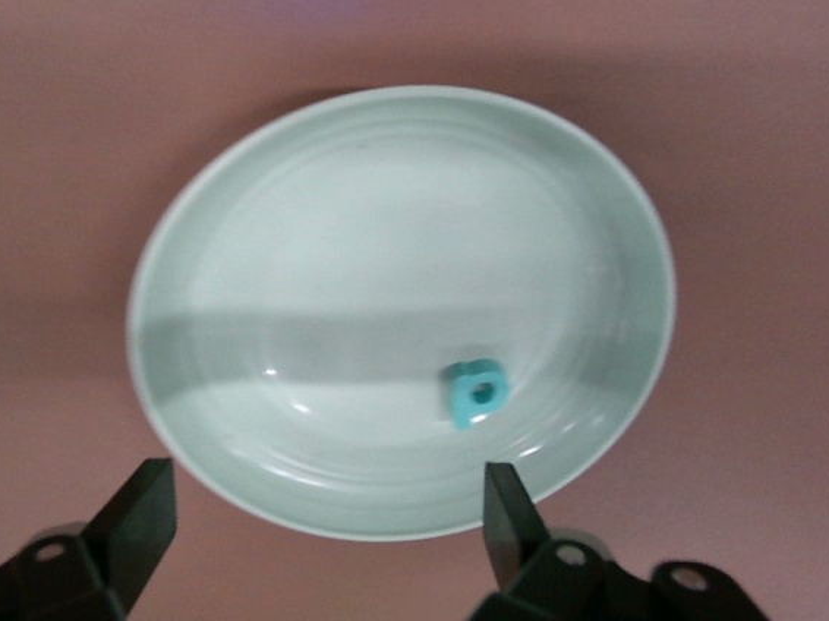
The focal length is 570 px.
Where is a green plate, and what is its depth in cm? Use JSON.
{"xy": [265, 233], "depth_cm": 20.5}
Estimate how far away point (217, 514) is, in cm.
27.8
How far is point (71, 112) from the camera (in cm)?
18.7
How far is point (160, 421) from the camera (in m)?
0.213
